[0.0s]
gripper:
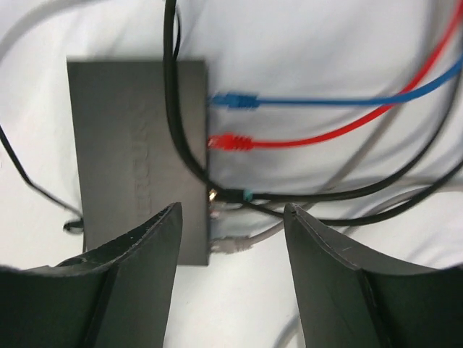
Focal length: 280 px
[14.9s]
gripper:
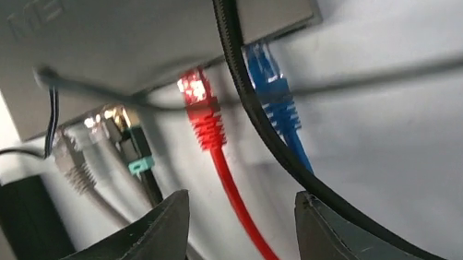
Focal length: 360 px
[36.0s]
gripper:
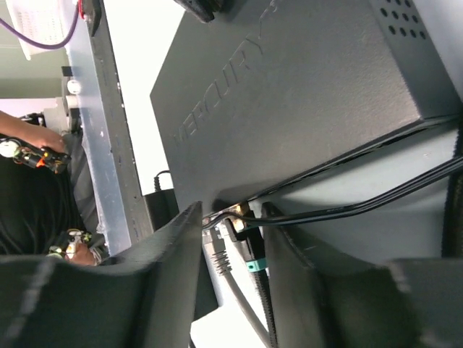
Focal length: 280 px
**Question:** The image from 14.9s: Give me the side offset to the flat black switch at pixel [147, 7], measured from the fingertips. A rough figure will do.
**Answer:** left: 4 cm

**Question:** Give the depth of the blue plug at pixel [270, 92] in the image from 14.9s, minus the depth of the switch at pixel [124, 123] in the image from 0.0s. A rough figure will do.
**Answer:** -6 cm

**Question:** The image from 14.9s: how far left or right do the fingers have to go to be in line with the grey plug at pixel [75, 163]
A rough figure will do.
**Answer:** left: 9 cm

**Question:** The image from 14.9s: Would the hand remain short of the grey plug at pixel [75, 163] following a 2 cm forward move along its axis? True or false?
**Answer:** true

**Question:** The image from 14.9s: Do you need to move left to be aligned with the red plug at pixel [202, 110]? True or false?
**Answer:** true

